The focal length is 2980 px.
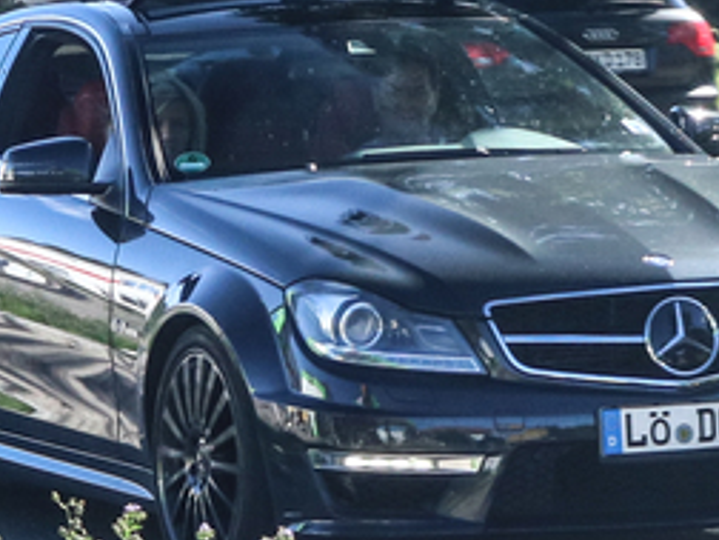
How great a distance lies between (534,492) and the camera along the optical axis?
7.30 metres

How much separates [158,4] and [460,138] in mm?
1076

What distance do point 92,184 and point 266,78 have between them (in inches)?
23.3

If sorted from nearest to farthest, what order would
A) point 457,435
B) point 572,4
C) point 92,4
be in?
point 457,435
point 92,4
point 572,4

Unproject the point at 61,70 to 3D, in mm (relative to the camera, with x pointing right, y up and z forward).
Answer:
(-897, 601, 9008)

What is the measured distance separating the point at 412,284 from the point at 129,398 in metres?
1.09

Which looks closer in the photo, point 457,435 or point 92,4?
point 457,435

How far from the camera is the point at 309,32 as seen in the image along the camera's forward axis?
8.65 meters

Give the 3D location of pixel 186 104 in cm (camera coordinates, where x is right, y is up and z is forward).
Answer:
(-49, 47, 843)

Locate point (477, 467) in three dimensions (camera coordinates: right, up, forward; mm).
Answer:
(289, -480, 7251)

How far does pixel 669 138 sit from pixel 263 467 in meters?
2.11

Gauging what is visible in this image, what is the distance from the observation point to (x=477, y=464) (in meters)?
7.25

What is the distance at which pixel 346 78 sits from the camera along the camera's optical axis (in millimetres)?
8511

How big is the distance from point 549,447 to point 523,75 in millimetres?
1929

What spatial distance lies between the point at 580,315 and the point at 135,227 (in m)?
1.41

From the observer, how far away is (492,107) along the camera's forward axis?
8634mm

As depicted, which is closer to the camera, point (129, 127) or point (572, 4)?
point (129, 127)

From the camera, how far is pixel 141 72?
8493 millimetres

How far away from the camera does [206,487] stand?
25.4ft

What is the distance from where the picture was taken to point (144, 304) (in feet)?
26.1

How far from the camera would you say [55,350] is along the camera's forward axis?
8423 millimetres

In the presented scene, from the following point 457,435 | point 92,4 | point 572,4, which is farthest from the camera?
point 572,4

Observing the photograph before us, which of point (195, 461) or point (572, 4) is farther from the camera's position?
point (572, 4)
